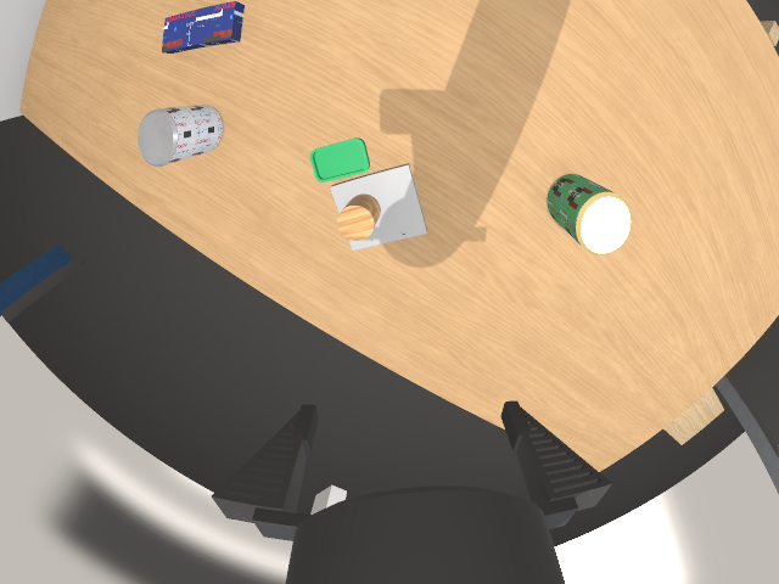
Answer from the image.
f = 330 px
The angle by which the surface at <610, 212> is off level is 0°.
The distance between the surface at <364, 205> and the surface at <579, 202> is 24.3 centimeters.
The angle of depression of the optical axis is 59°.
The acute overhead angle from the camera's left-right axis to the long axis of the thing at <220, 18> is 7°.
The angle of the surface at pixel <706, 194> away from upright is 90°.
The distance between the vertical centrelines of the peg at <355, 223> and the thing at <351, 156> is 7.3 centimeters.
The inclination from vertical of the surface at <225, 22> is 89°.
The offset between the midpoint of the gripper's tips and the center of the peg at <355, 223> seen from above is 7.9 centimeters.
